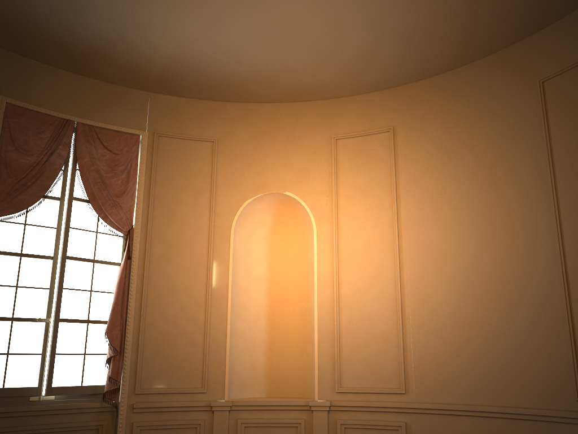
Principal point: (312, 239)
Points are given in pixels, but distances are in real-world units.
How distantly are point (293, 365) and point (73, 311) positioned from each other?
237 centimetres

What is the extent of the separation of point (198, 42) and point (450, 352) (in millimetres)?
3813

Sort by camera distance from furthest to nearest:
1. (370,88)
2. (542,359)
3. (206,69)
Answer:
1. (370,88)
2. (206,69)
3. (542,359)

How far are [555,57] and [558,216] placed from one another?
4.77ft

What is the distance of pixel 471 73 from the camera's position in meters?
5.14

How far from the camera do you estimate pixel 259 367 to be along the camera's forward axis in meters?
5.65

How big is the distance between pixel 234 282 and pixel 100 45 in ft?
8.97

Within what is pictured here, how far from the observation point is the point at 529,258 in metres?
4.42

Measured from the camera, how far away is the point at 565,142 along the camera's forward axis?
432 centimetres

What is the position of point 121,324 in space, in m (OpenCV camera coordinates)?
(-1.91, 0.84, 5.01)

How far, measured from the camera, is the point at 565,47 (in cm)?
443

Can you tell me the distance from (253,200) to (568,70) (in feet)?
11.0

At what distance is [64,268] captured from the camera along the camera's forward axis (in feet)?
16.3

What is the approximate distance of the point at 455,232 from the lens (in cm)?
493

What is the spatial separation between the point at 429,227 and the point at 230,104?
275 cm

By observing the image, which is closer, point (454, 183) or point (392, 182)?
point (454, 183)

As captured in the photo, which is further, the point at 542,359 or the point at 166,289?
the point at 166,289

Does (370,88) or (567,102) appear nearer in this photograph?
(567,102)

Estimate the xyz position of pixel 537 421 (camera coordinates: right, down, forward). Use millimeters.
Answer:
(1873, 1503, 4157)

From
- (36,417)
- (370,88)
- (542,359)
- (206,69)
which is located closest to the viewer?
(542,359)

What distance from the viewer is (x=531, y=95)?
15.2 feet

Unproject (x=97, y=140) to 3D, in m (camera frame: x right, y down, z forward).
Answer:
(-2.29, -1.06, 5.34)

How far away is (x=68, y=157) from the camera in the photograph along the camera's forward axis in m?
5.14
